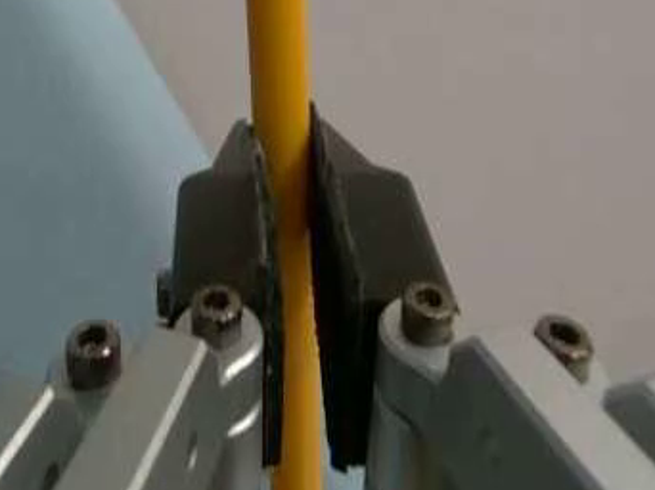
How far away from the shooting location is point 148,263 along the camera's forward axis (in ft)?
1.515

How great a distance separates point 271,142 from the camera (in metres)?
0.117

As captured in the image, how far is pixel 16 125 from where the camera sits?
423mm

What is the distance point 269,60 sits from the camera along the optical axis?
0.366 ft

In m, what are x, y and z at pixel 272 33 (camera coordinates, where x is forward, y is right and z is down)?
(0.110, -0.010, -0.028)

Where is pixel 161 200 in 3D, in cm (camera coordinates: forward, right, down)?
(46.5, -12.7, -2.6)

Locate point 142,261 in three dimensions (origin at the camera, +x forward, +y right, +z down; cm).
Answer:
(46.0, -14.0, 1.0)

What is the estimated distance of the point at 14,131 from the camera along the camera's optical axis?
423 mm

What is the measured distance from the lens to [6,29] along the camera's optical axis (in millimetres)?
412

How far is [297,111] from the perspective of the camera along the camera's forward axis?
116mm

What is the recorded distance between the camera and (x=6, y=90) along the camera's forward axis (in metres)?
0.418

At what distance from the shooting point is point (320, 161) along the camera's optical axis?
0.377 feet
